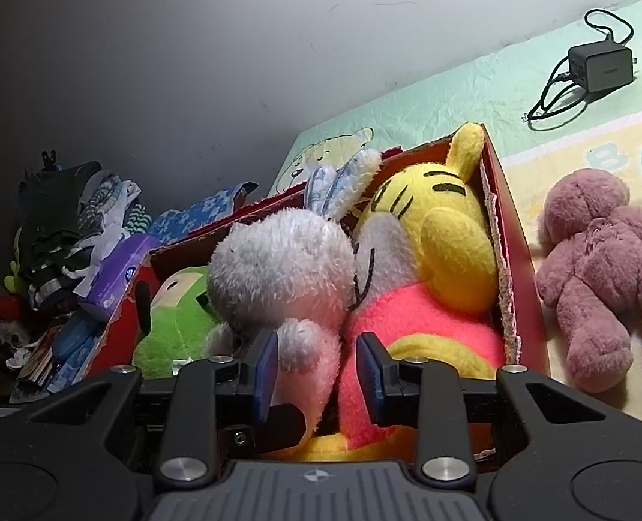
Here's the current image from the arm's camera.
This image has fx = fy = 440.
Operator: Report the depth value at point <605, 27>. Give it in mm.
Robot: 421
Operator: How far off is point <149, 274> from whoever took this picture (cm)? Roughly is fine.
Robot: 36
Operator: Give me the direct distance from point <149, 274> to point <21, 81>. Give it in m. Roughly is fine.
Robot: 0.76
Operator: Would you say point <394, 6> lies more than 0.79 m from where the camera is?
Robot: no
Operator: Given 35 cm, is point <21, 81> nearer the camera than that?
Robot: no
